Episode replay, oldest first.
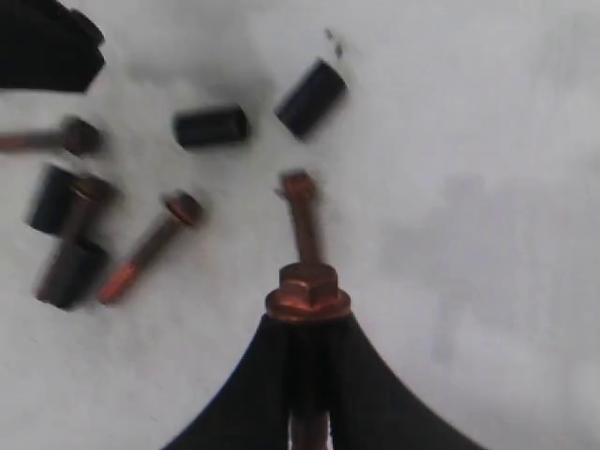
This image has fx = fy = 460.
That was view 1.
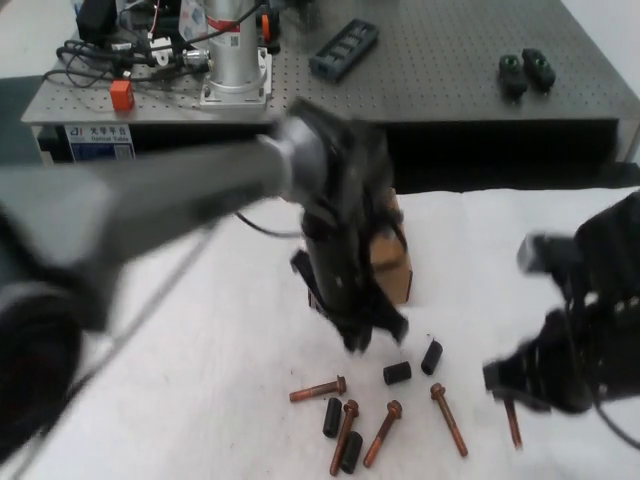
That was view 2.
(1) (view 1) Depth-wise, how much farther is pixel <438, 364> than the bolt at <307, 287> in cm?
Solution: About 12.4cm.
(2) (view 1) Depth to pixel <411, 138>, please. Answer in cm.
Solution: About 24.8cm.
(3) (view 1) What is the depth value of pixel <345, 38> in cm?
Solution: About 26.7cm.
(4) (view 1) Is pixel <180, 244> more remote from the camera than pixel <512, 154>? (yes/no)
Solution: Yes.
